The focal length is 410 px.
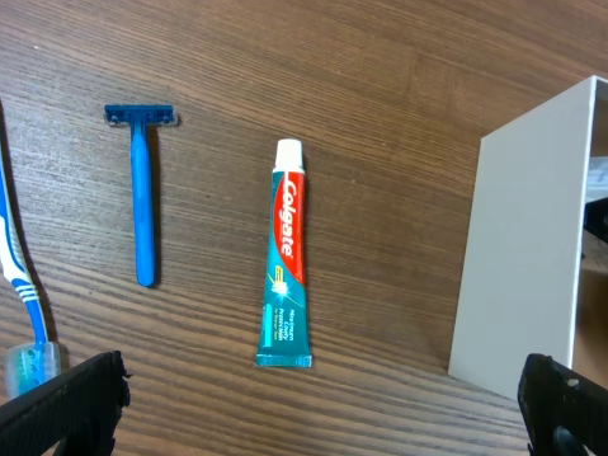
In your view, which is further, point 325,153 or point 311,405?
point 325,153

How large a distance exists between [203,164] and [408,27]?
0.633 ft

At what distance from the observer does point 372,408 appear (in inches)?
10.75

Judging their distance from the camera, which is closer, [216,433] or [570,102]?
[570,102]

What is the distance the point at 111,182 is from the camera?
0.262 m

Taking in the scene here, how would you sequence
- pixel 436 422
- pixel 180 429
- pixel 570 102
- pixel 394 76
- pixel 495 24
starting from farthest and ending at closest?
pixel 495 24
pixel 394 76
pixel 436 422
pixel 180 429
pixel 570 102

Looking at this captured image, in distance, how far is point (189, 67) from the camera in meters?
0.281

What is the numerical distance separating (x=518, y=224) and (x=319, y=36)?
193 millimetres

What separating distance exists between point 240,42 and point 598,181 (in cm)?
25.0

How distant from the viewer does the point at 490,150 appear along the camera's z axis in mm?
301

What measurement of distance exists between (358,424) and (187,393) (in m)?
0.112

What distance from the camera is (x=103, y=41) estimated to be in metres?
0.273

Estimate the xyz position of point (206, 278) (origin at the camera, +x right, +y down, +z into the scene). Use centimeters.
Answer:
(-6.1, 3.2, 26.4)

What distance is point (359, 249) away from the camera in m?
0.286

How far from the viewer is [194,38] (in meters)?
0.285

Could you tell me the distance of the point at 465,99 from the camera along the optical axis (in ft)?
1.050

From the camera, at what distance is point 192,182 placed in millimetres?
271

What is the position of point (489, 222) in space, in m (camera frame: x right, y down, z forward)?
(0.129, -0.003, 0.279)

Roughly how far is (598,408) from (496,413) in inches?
10.30

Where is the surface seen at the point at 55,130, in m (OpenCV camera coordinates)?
(-0.153, -0.060, 0.260)

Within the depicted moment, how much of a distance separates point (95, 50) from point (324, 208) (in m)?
0.180

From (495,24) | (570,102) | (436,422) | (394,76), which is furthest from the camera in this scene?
(495,24)

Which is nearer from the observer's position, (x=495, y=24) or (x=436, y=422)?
(x=436, y=422)
